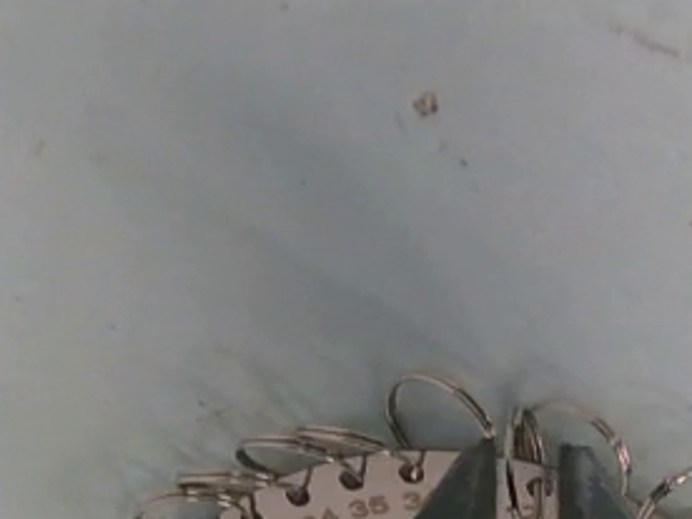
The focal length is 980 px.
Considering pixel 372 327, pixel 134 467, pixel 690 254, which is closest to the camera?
pixel 690 254

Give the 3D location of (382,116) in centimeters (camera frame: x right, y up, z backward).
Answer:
(0.6, 2.3, -16.2)

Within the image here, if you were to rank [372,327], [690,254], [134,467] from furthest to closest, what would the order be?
[134,467] → [372,327] → [690,254]

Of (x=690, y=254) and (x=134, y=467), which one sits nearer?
(x=690, y=254)

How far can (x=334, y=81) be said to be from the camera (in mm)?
163

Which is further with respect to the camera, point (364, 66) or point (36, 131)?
point (36, 131)

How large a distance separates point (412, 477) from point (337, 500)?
16 millimetres

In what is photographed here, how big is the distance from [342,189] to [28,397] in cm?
7.6

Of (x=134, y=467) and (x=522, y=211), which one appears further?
(x=134, y=467)

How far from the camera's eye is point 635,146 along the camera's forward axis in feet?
0.495

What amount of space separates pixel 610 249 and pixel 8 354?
11.4cm

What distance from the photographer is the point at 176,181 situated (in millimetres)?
176

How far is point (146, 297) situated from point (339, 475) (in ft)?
0.154

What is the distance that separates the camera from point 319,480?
184 mm

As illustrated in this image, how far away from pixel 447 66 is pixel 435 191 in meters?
0.020

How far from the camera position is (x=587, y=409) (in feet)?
0.542

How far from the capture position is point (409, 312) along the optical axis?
170mm

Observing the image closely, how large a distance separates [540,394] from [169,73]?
0.267 feet

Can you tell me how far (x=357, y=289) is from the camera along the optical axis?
0.172m

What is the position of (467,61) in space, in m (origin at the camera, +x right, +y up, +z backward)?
(0.019, 0.031, -0.155)

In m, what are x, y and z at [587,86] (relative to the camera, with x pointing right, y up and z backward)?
(0.037, 0.027, -0.151)

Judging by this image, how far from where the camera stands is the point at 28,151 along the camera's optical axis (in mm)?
183

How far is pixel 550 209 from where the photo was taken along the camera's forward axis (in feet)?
0.517
